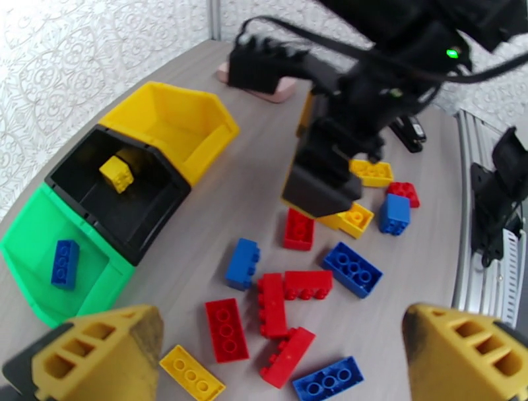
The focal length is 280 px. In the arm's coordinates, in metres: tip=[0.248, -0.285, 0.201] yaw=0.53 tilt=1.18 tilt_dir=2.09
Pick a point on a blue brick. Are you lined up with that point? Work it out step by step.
Blue brick: at (350, 269)
Spot straight below the gripper: (271, 360)
Error right in the image ≈ 0.088 m
Error up in the image ≈ 0.101 m
Image right, in the arm's axes = (cos(yaw), sin(yaw)) = (cos(0.53), sin(0.53)) = (0.863, 0.506)
Image up, in the arm's axes = (-sin(yaw), cos(yaw)) = (-0.506, 0.863)
Move = error right × image right + error up × image up = 0.088 × (0.863, 0.506) + 0.101 × (-0.506, 0.863) = (0.025, 0.132) m
New position = tip + move = (0.248, -0.285) + (0.025, 0.132) = (0.273, -0.153) m
Length of the move = √(0.025² + 0.132²) = 0.134 m
Lined up (within 0.02 m)? 0.134 ≥ 0.02, so no
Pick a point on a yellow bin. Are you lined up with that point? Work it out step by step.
Yellow bin: at (185, 123)
Spot straight below the gripper: (271, 360)
Error right in the image ≈ -0.143 m
Error up in the image ≈ 0.338 m
Image right, in the arm's axes = (cos(yaw), sin(yaw)) = (cos(0.53), sin(0.53)) = (0.863, 0.506)
Image up, in the arm's axes = (-sin(yaw), cos(yaw)) = (-0.506, 0.863)
Move = error right × image right + error up × image up = -0.143 × (0.863, 0.506) + 0.338 × (-0.506, 0.863) = (-0.294, 0.219) m
New position = tip + move = (0.248, -0.285) + (-0.294, 0.219) = (-0.046, -0.066) m
Length of the move = √((-0.294)² + 0.219²) = 0.367 m
Lined up (within 0.02 m)? 0.367 ≥ 0.02, so no
